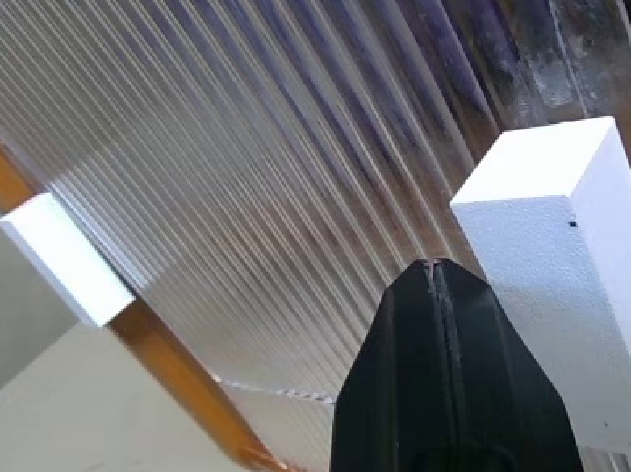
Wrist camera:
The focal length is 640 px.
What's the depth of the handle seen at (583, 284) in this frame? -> 0.087 meters
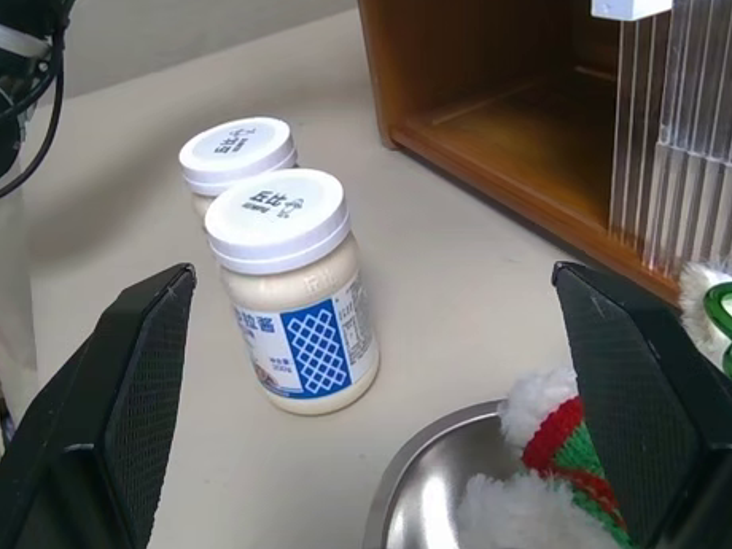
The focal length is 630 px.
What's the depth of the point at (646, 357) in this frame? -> 0.082 meters
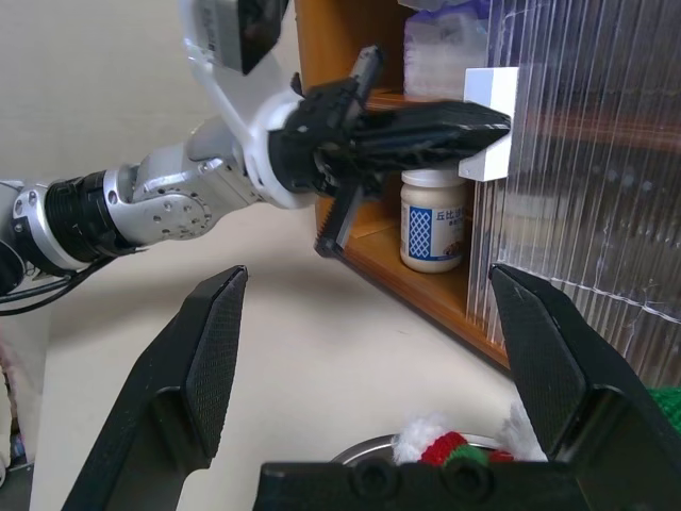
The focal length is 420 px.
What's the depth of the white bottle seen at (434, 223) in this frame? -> 0.341 meters
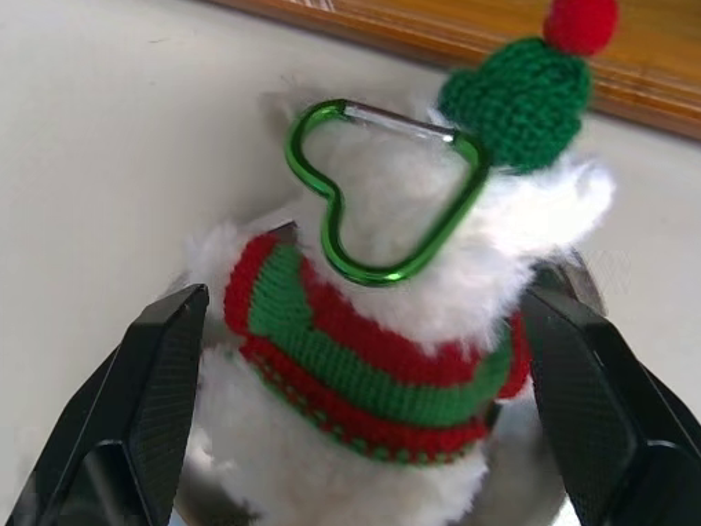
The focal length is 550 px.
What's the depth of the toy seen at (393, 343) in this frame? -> 0.114 meters
